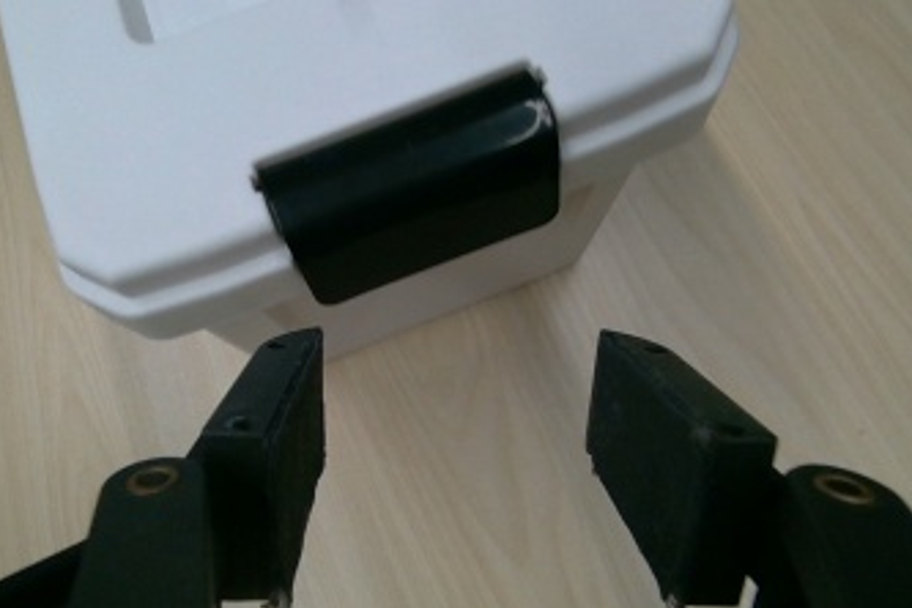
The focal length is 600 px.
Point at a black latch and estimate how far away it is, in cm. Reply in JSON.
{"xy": [409, 179], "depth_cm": 13.5}
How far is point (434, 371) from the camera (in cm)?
27.1
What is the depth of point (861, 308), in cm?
26.1
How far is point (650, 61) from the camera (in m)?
0.136
